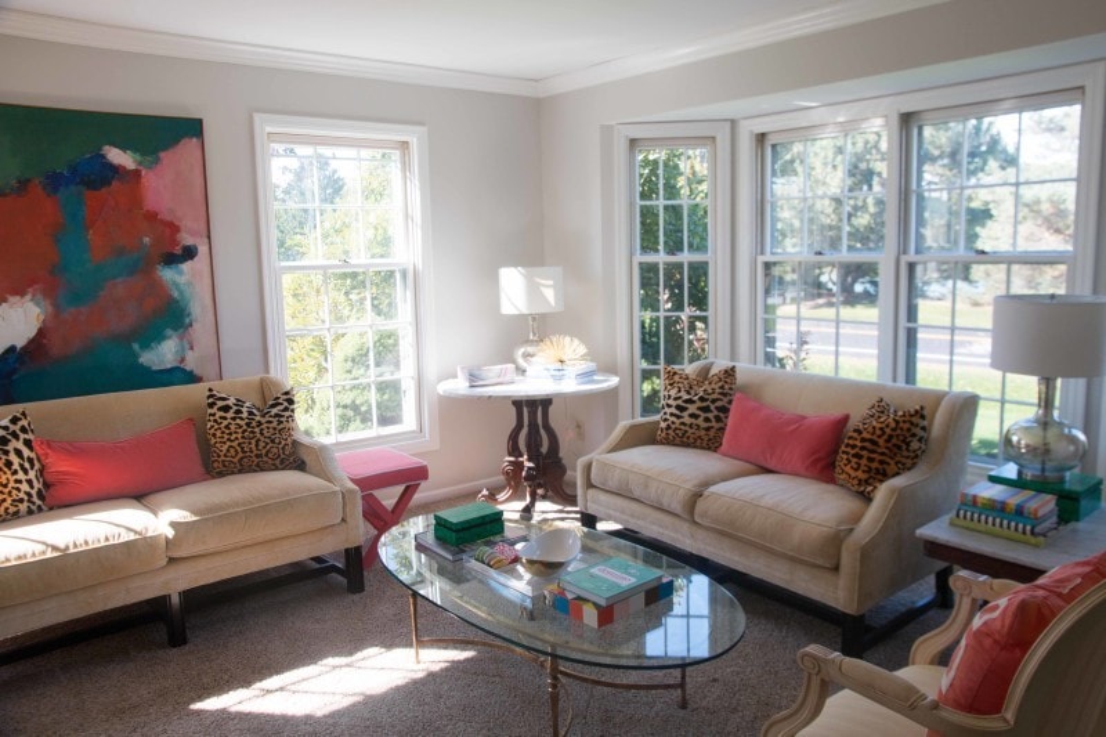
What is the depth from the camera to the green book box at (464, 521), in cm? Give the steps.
Edges: (433, 532), (503, 515)
True size across the line of sight ≈ 26.0 cm
Size in pixels = sqrt((503 - 433)^2 + (532 - 515)^2) = 72 px
Focal length ≈ 870 px
Distance = focal length * true size / size in pixels = 870 * 26.0 / 72 = 314.2 cm
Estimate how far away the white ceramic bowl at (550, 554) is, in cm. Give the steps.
Edges: (522, 565), (581, 536)
True size across the line of sight ≈ 22.0 cm
Size in pixels = sqrt((581 - 522)^2 + (565 - 536)^2) = 66 px
Distance = focal length * true size / size in pixels = 870 * 22.0 / 66 = 290.0 cm
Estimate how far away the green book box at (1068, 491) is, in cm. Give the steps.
Edges: (987, 479), (1102, 495)
True size across the line of sight ≈ 40.0 cm
Size in pixels = sqrt((1102 - 987)^2 + (495 - 479)^2) = 116 px
Distance = focal length * true size / size in pixels = 870 * 40.0 / 116 = 300.0 cm
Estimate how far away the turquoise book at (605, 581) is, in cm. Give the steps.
Edges: (559, 582), (663, 574)
True size across the line of sight ≈ 31.3 cm
Size in pixels = sqrt((663 - 559)^2 + (582 - 574)^2) = 104 px
Distance = focal length * true size / size in pixels = 870 * 31.3 / 104 = 261.8 cm
